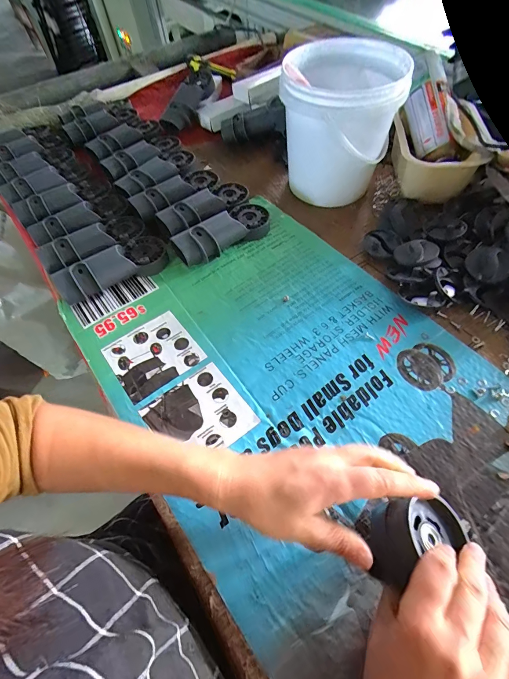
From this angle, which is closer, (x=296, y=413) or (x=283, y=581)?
(x=283, y=581)

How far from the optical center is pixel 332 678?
0.259 metres

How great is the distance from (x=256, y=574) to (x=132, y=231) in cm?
48.8

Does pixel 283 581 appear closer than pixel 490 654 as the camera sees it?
No

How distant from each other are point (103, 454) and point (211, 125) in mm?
744

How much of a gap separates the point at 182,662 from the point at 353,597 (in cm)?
16.3

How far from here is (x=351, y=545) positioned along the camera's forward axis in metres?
0.238

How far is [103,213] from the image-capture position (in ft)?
1.816

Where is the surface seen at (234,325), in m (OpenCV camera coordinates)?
(-0.026, -0.019, 0.442)

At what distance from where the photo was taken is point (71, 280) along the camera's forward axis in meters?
0.464

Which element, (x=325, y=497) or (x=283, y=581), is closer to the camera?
(x=325, y=497)

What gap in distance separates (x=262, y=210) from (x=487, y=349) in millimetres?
381

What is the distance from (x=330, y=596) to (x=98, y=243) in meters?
0.526

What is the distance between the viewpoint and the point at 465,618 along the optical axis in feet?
0.659

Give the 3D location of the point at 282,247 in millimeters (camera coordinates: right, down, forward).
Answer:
(45, -147, 523)

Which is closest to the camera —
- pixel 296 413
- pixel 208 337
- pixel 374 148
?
pixel 296 413

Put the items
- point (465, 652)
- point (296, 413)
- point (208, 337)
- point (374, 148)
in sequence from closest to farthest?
point (465, 652) < point (296, 413) < point (208, 337) < point (374, 148)

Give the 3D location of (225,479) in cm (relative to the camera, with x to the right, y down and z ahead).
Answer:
(-2.1, 10.2, 24.0)

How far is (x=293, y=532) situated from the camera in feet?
0.769

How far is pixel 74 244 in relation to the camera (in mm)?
500

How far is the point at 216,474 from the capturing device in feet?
0.797

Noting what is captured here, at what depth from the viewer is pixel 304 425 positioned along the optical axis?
14.46 inches

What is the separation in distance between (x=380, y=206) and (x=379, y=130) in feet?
0.368
